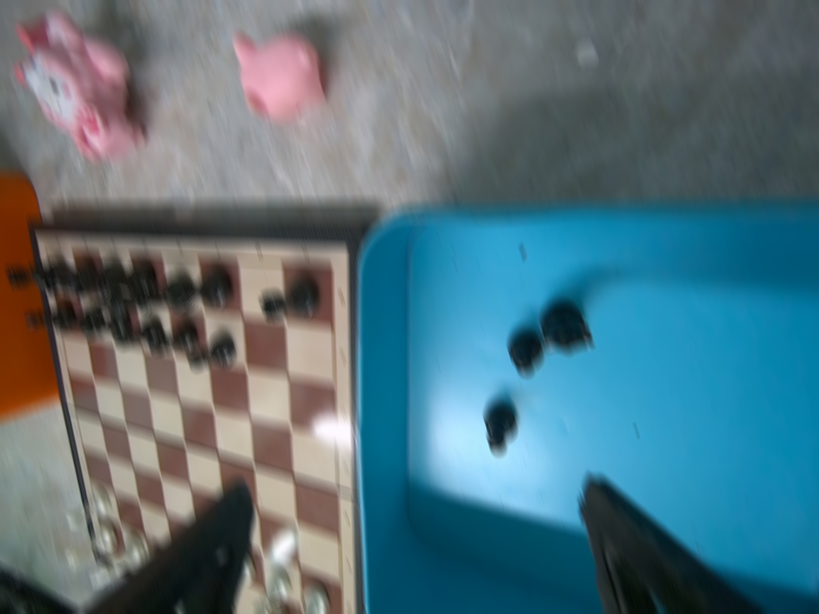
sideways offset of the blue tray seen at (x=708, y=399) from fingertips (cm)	right 13
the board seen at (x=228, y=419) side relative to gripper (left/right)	left
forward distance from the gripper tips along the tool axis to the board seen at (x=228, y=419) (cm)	11
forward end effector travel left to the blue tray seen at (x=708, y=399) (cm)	5
